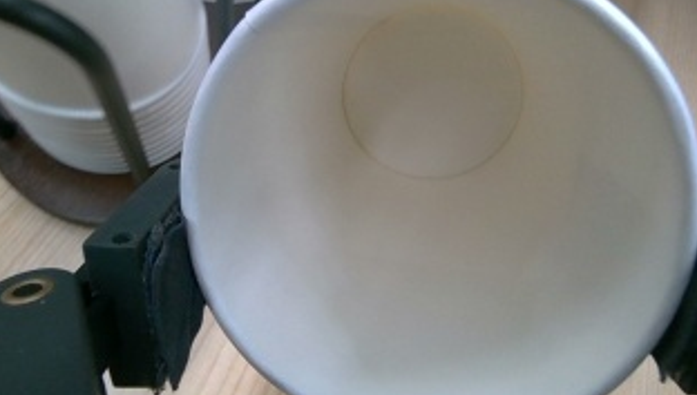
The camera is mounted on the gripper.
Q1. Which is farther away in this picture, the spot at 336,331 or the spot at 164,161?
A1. the spot at 164,161

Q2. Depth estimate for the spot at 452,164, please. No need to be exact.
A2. about 123 millimeters

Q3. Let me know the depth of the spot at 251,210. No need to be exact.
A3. about 88 millimeters

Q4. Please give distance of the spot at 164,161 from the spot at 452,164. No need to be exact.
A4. about 128 millimeters

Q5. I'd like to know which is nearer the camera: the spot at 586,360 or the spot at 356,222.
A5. the spot at 586,360

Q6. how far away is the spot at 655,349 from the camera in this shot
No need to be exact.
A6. about 76 millimeters

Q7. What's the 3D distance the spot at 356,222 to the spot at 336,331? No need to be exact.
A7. about 26 millimeters

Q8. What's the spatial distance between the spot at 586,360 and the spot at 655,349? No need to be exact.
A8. about 11 millimeters

